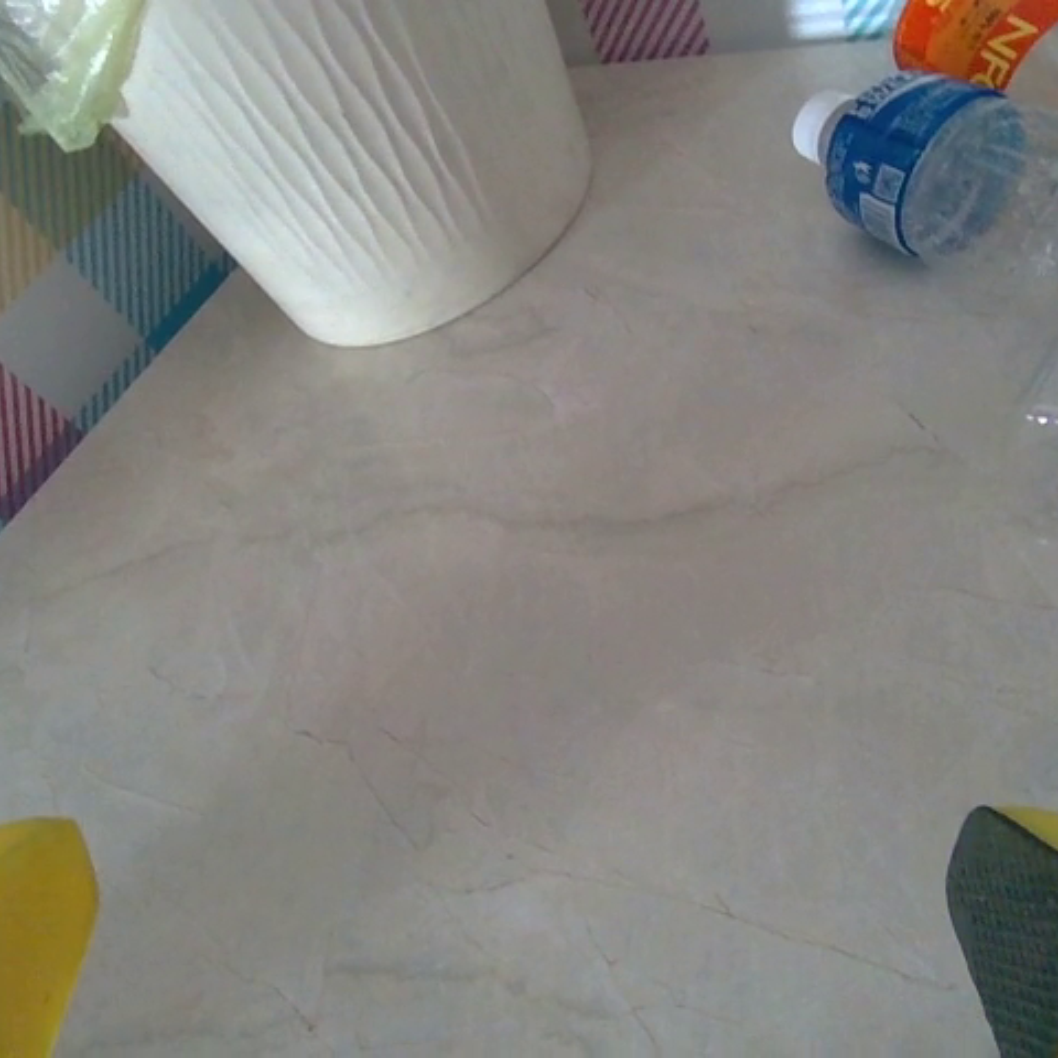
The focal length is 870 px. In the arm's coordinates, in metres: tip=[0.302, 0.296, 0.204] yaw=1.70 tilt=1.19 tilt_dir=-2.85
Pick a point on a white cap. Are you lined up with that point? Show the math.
White cap: at (823, 109)
Where the gripper would land, going straight down: below the picture
Gap right in the picture: about 0.098 m
Gap up in the picture: about 0.358 m
Picture right, in the arm's axes = (cos(yaw), sin(yaw)) = (cos(1.70), sin(1.70)) = (-0.129, 0.992)
Picture up, in the arm's axes = (-sin(yaw), cos(yaw)) = (-0.992, -0.129)
Move = gap right * picture right + gap up * picture up = 0.098 * (-0.129, 0.992) + 0.358 * (-0.992, -0.129) = (-0.368, 0.051) m
New position = tip + move = (0.302, 0.296) + (-0.368, 0.051) = (-0.066, 0.347) m
Distance to move = sqrt((-0.368)^2 + 0.051^2) = 0.372 m
Lined up (within 0.02 m)? 0.372 >= 0.02, so no
